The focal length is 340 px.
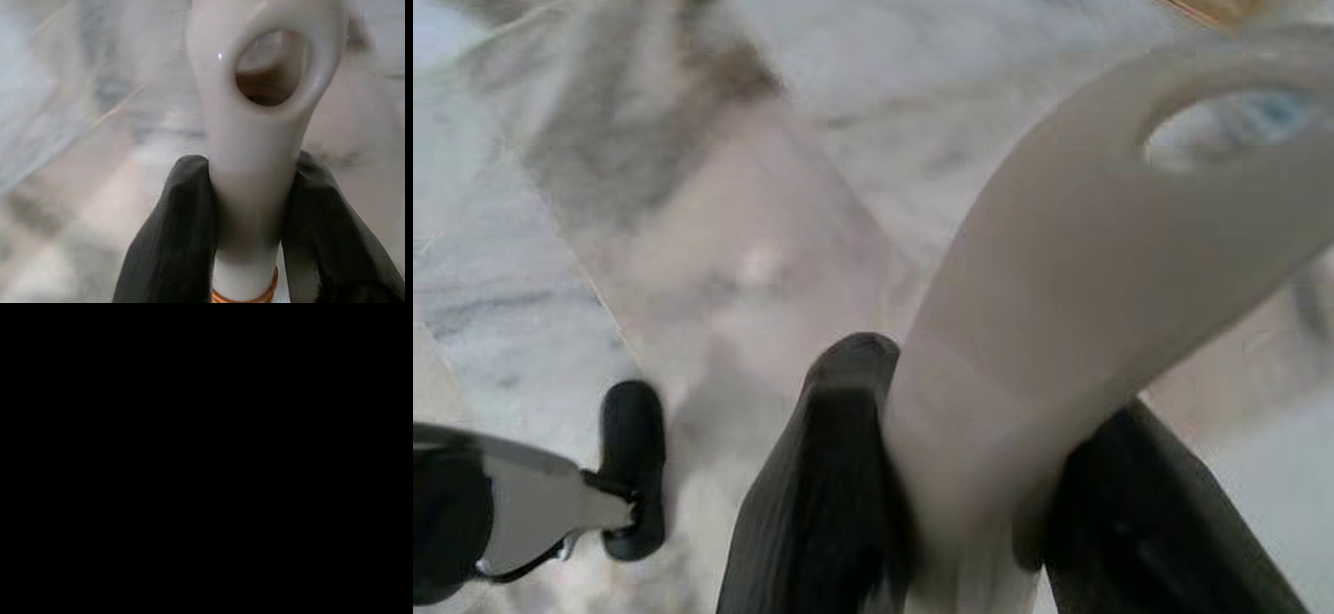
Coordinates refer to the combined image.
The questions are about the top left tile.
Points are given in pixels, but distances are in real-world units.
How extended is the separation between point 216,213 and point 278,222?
1.7 centimetres

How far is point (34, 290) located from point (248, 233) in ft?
2.325

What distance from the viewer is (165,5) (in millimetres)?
816

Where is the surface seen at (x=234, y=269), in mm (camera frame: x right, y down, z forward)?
(9, 34, 94)

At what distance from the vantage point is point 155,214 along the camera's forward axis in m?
0.068

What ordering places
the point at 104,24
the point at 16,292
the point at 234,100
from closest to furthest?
the point at 234,100
the point at 16,292
the point at 104,24

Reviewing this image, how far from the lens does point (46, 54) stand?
0.801 m

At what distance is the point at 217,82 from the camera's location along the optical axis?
0.197 feet

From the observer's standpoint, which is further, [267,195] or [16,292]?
[16,292]

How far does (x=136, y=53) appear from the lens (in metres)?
0.786

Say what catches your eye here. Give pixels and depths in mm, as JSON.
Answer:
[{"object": "white handle", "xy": [258, 113], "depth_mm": 62}]

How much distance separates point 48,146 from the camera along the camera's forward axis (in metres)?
0.706

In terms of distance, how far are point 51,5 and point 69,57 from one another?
15.3 cm

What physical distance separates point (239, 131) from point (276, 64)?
16 millimetres

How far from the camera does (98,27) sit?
0.810 m

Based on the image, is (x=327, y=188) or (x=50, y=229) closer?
(x=327, y=188)

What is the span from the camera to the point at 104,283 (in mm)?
661

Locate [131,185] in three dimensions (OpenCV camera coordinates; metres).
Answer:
(-0.142, 0.069, 0.683)
